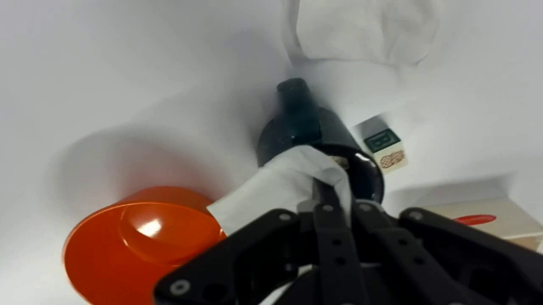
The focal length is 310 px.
Guess how far the spot at <85, 46> is from the lens. Use cm. Digits only. 26.5
Judging by depth only, is the paper towel @ <263, 190> nearer to the viewer than the orange bowl @ <169, 224>? (yes/no) yes
Is the spot at <174, 21> farther from the camera than the spot at <168, 217>, or is it the other way around? spot at <168, 217>
What distance separates the spot at <323, 143> from the orange bowl @ <169, 224> in cm? Digits only. 22.8
Check whether the distance from the camera to the spot at <222, 162> is below 14 centimetres. (yes/no) no
Depth estimate for the spot at <323, 143>, please. Use cm. Digits only. 22.5
Depth estimate for the spot at <268, 105>, please. Use cm. Digits only. 30.6
